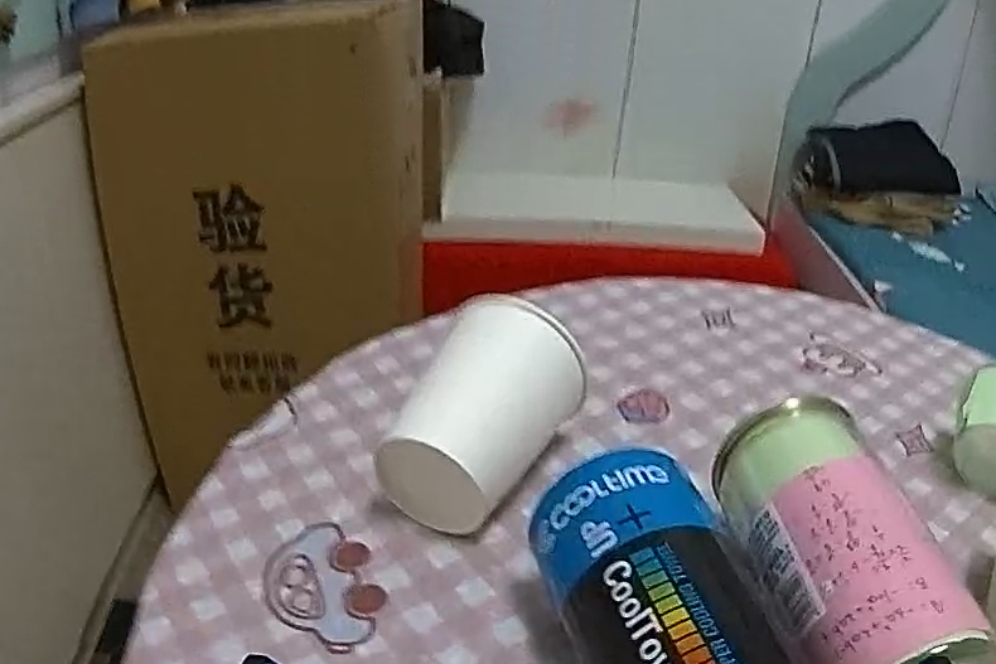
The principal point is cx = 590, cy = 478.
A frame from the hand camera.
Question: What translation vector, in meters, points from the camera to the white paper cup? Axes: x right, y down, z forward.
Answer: (-0.044, -0.012, 0.308)

